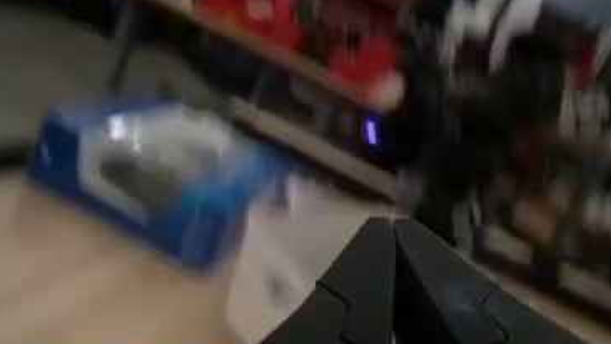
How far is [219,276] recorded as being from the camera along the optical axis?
0.466m

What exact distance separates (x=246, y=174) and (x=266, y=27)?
1.904 meters

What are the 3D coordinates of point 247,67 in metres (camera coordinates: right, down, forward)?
(-0.322, -0.597, 3.104)

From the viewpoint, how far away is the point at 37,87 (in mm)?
3033

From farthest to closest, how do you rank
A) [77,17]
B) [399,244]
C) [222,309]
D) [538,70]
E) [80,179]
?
1. [77,17]
2. [538,70]
3. [80,179]
4. [222,309]
5. [399,244]

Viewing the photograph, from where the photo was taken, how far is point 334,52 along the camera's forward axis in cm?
228.0

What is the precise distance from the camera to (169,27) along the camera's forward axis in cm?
387.2

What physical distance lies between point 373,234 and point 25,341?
0.997 feet

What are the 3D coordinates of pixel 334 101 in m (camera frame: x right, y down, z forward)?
(0.145, -0.342, 2.591)

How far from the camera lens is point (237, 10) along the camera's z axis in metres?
2.373

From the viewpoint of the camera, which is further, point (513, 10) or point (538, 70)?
point (513, 10)

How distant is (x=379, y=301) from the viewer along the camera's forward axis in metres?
0.070

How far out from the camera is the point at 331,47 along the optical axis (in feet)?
7.552

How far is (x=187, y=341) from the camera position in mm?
381

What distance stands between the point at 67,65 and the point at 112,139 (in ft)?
11.153

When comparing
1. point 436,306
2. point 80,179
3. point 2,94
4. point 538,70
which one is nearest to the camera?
point 436,306

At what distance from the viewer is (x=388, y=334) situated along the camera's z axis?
6.3 centimetres

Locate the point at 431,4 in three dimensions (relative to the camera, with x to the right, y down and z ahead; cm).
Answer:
(103.4, -137.3, 431.1)

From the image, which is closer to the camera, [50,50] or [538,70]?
[538,70]

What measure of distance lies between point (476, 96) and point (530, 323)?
1.830ft

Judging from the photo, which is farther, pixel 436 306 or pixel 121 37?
pixel 121 37

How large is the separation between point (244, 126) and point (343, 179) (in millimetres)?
176

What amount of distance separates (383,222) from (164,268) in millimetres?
375
